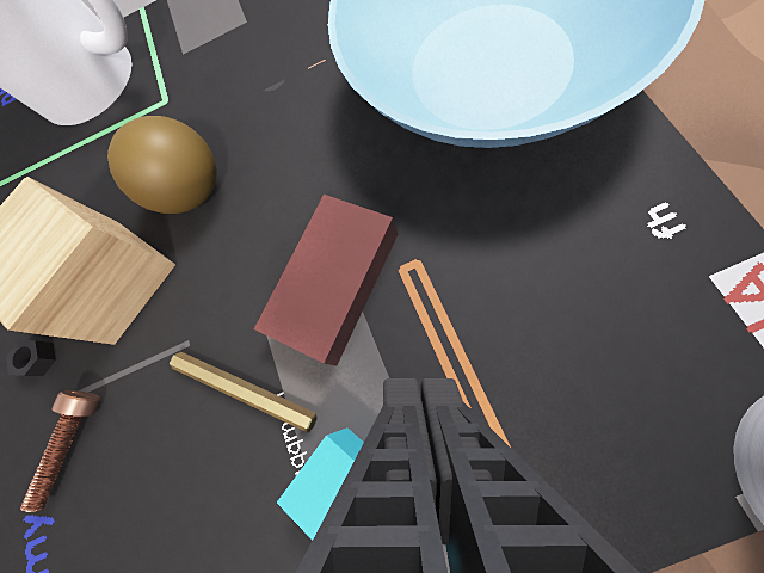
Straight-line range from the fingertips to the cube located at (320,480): 5 cm.
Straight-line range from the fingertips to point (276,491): 8 cm.
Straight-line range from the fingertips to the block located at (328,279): 6 cm.
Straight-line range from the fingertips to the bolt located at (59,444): 16 cm.
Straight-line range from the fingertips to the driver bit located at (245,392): 8 cm.
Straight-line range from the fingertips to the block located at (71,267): 14 cm.
